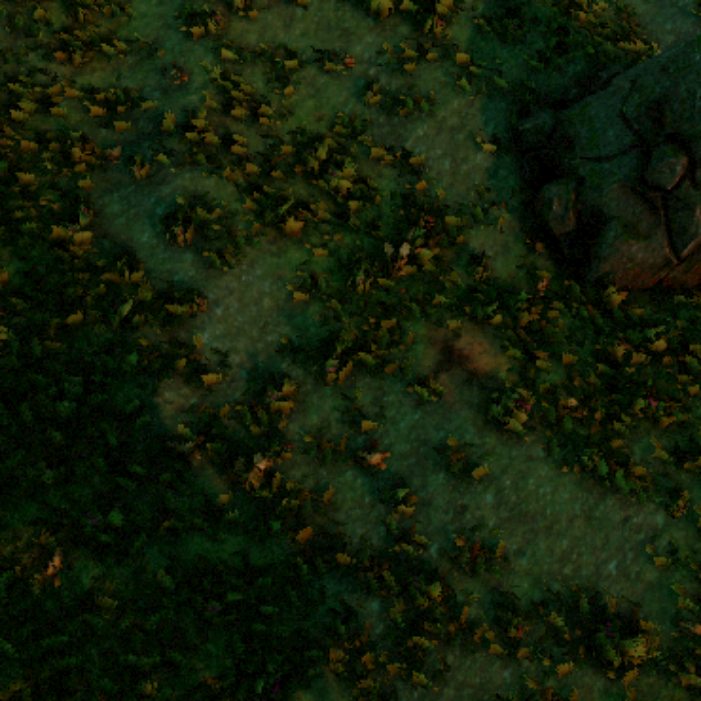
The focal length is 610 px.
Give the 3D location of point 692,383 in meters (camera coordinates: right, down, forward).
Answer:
(5.43, 0.62, 10.72)

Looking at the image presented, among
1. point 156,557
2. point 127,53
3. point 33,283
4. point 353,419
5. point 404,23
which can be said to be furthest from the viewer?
point 404,23

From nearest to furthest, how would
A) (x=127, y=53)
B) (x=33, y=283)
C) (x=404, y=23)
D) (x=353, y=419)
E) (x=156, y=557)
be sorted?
(x=156, y=557)
(x=33, y=283)
(x=353, y=419)
(x=127, y=53)
(x=404, y=23)

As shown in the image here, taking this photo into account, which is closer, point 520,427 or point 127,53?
point 520,427

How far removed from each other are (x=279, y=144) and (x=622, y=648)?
943 centimetres

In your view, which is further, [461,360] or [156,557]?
[461,360]

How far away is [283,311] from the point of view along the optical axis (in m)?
9.71

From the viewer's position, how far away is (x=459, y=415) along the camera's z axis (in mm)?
9501

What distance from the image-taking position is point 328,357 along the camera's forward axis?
9.43m

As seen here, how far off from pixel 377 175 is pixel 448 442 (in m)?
4.97

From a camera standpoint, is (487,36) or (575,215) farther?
(487,36)

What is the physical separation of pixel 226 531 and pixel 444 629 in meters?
3.34

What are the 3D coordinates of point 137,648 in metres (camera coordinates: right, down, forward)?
(-2.61, 3.67, 6.83)

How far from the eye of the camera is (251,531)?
8246 mm

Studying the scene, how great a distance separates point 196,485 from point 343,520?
222 centimetres

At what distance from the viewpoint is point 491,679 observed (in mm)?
8387

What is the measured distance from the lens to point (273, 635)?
781 cm

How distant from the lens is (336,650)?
803 centimetres

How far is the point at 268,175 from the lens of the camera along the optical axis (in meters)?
10.5

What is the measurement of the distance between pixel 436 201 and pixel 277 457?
552cm

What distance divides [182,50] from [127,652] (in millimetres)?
9639

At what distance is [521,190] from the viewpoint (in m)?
11.9

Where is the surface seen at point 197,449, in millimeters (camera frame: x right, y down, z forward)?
(-2184, 1428, 8276)
